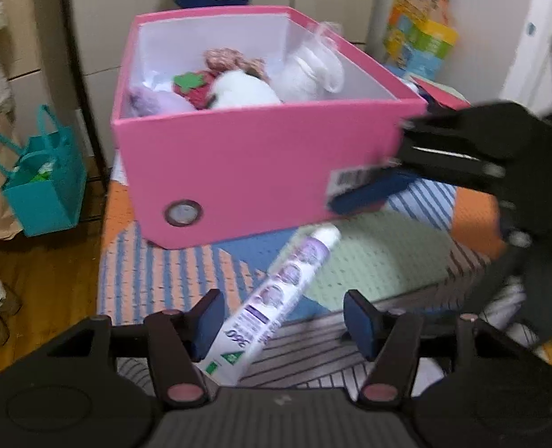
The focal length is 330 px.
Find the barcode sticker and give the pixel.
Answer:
(356, 180)

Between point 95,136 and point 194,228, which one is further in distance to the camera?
point 95,136

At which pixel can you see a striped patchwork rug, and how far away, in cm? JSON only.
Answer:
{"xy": [170, 265], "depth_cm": 23.3}

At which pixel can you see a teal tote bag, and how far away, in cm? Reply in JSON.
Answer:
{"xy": [48, 184], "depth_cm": 72.4}

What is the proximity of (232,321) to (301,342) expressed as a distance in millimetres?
45

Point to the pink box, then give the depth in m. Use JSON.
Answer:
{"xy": [251, 167], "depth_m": 0.206}

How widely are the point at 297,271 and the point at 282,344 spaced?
0.048 metres

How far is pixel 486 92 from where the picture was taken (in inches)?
28.99

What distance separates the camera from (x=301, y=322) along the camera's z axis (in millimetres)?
209

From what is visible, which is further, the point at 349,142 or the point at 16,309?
the point at 16,309

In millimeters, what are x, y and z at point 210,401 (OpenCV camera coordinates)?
(-13, 35, 58)

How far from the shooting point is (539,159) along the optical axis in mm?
126

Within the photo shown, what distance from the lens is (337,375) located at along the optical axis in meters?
0.188

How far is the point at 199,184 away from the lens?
8.00 inches

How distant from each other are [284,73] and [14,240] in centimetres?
129.1

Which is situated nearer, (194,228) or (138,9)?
(194,228)

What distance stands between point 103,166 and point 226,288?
3.449 ft

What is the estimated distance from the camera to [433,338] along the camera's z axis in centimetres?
8.9

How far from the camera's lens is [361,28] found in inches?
44.30

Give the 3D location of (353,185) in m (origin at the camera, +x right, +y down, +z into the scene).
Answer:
(0.060, -0.029, 0.251)

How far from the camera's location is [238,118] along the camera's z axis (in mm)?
177
